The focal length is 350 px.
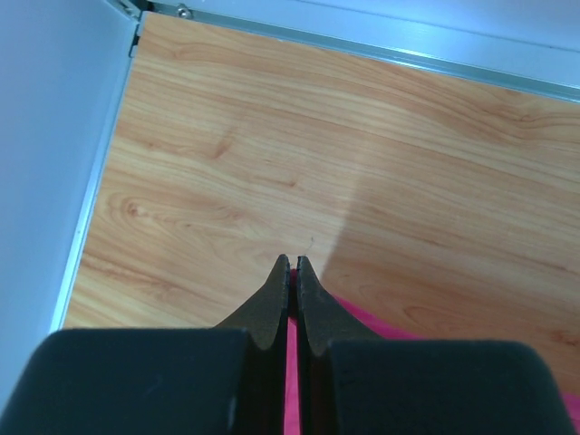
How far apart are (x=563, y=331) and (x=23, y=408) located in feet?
0.831

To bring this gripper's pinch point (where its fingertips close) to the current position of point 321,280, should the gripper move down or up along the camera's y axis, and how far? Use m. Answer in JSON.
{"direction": "down", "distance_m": 0.020}

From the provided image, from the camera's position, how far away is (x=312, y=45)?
9.49 inches

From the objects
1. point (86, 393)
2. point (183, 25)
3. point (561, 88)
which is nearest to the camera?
point (86, 393)

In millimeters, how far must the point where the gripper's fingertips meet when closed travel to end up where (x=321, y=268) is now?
93

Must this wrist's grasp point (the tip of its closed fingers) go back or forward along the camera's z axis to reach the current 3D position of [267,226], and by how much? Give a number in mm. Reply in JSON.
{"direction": "forward", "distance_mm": 100}

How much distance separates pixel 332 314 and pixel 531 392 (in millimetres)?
59

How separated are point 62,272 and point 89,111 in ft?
0.492

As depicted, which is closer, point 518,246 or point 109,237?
point 518,246

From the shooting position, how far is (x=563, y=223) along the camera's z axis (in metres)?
0.203

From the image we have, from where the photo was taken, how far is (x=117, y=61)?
1.035 ft

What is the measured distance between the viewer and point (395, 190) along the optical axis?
0.745 ft

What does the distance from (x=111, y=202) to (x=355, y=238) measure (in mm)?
197

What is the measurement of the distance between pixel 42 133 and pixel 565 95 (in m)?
0.371

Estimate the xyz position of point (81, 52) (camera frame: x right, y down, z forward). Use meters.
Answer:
(-0.179, -0.140, 0.291)

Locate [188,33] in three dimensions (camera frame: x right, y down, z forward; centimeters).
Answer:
(-8.2, -14.1, 26.6)

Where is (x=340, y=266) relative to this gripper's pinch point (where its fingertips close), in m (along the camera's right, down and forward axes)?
(0.030, 0.011, 0.087)

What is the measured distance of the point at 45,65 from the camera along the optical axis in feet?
0.882

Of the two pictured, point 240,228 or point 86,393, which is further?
point 240,228

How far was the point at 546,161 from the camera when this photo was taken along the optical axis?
205 mm

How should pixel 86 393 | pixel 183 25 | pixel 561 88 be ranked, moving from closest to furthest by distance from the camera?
pixel 86 393 < pixel 561 88 < pixel 183 25

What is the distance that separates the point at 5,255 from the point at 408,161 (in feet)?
1.068

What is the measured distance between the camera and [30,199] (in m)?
0.293

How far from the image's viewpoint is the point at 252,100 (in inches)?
9.93

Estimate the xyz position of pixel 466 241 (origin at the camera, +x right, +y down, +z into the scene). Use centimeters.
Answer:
(10.5, 1.3, 21.6)

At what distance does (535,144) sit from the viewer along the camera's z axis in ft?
0.677
